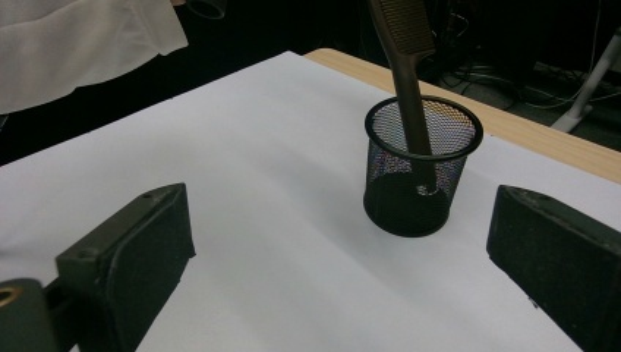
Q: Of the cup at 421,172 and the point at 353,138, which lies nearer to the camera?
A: cup at 421,172
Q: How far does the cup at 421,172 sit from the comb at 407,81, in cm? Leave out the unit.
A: 7.4
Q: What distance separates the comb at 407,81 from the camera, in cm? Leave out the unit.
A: 25.3
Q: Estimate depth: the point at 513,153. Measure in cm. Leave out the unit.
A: 36.5
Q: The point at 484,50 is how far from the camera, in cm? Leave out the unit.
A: 180.1
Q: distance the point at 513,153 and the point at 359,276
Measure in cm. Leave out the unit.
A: 24.3
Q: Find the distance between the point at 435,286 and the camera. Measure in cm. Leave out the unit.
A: 25.6
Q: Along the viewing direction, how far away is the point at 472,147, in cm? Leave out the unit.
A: 22.9
